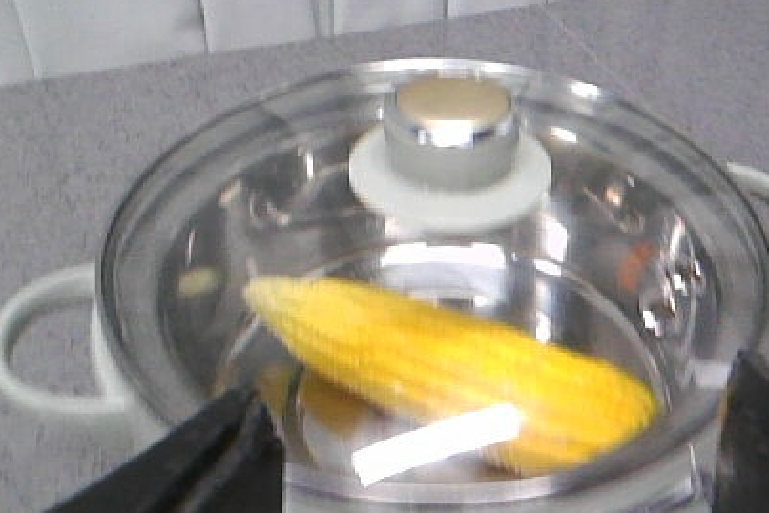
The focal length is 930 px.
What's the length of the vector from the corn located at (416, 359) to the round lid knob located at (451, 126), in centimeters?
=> 10.5 centimeters
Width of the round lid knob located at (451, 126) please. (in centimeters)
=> 4.2 centimeters
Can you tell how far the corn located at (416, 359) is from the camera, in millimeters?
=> 360 millimeters
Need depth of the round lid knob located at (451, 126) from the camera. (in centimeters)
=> 29.6 centimeters
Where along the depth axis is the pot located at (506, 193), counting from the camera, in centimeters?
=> 31.5 centimeters
